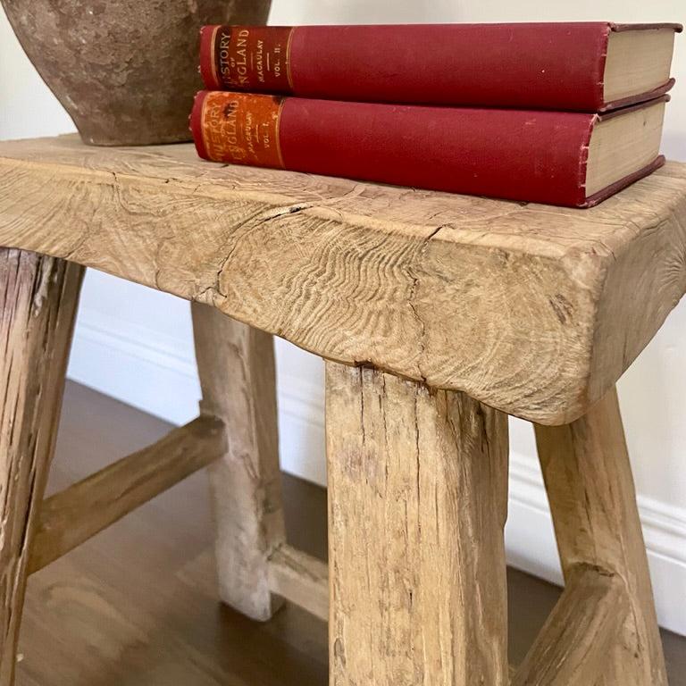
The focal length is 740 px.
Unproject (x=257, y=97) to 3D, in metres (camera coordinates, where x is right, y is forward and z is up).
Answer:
(-0.06, 0.52, 0.17)

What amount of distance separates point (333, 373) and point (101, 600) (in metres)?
0.75

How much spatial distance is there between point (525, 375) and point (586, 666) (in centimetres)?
37

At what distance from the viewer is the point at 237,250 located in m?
0.45

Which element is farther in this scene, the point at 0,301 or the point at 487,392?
the point at 0,301

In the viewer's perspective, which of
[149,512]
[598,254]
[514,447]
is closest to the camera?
[598,254]

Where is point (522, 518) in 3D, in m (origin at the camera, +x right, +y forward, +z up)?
(0.25, 1.04, -0.25)

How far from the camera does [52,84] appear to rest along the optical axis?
0.65m

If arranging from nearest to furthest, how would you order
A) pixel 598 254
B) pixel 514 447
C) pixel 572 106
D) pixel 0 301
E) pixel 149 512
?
1. pixel 598 254
2. pixel 572 106
3. pixel 0 301
4. pixel 514 447
5. pixel 149 512

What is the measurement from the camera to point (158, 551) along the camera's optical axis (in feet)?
3.69

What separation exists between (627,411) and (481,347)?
0.62 metres

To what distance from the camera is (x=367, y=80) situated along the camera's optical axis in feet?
1.54

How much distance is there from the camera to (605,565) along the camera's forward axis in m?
0.68

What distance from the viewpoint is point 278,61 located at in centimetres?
50

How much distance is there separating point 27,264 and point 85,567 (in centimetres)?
61

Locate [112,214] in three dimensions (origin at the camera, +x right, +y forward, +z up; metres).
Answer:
(-0.16, 0.51, 0.09)

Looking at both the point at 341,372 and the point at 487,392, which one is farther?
the point at 341,372

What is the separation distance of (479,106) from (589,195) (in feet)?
0.27

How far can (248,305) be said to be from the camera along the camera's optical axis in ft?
1.47

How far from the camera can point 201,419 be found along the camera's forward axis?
0.92 meters

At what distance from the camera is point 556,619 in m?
0.63

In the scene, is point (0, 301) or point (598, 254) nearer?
point (598, 254)

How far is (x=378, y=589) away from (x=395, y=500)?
6cm
